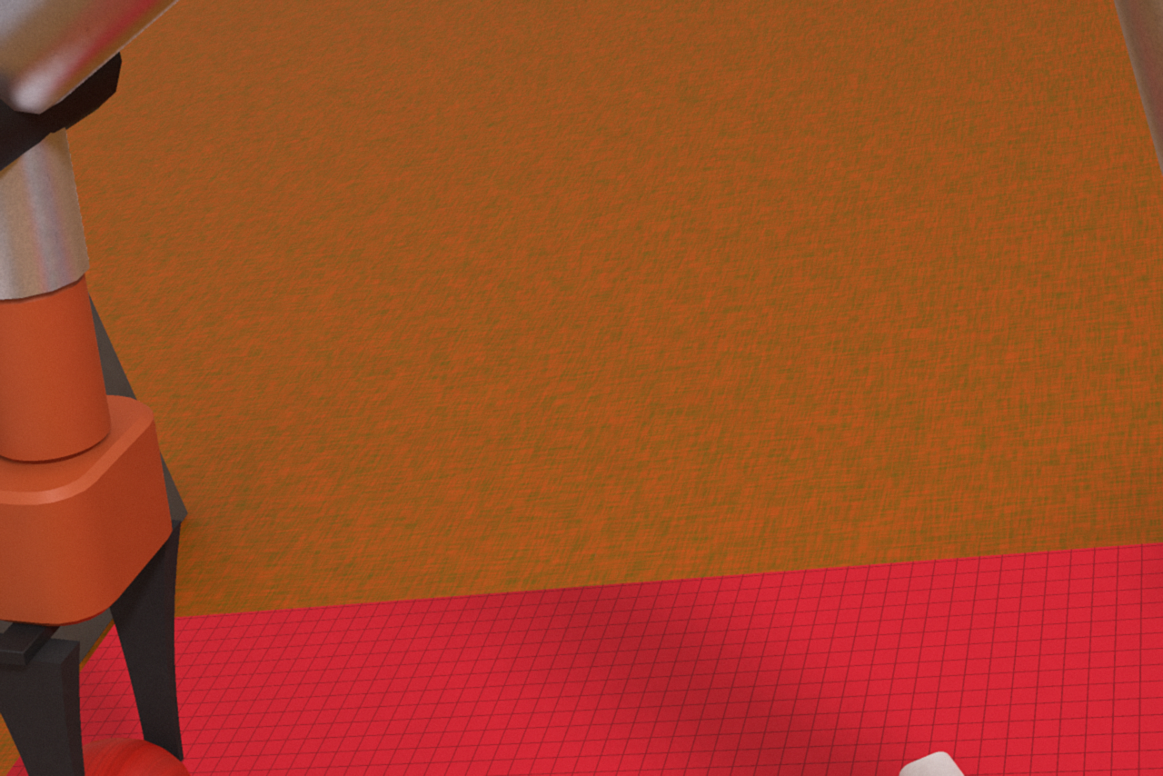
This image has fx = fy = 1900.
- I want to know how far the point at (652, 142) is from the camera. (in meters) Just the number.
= 3.56
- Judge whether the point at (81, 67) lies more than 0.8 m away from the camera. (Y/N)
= N
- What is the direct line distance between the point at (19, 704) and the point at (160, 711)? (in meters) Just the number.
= 0.10
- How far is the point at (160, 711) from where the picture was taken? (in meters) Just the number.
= 0.76
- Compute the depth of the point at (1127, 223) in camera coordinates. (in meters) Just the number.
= 2.77
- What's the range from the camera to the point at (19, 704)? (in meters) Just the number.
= 0.66
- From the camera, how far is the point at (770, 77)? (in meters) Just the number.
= 3.68
